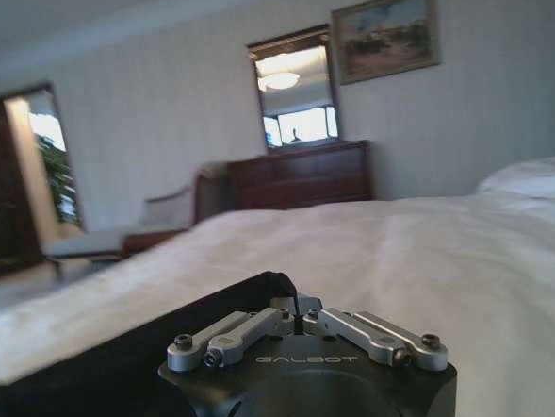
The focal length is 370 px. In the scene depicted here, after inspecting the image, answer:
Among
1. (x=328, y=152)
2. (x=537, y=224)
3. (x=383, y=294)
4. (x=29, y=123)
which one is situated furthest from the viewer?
(x=29, y=123)

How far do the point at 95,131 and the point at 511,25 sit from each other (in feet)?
12.672

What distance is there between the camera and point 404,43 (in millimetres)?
2975

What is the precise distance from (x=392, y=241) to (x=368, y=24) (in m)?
2.863

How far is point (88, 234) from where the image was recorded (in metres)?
3.757

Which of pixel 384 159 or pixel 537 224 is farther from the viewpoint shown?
pixel 384 159

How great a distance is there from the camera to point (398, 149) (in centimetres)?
311.2

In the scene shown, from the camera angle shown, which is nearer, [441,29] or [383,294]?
[383,294]

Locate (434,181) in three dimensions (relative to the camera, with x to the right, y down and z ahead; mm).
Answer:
(1304, -222, 3066)

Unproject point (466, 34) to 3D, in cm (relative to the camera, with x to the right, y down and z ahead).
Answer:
(145.2, -133.3, 285.1)

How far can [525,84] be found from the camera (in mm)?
2794

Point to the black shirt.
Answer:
[120,358]

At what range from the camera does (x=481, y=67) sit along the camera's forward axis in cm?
285.5

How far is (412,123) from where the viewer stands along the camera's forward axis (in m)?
3.052

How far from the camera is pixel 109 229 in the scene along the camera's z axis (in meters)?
3.841

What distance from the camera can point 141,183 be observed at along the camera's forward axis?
3.838m

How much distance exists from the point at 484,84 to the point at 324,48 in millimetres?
1293

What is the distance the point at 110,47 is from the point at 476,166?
3568mm
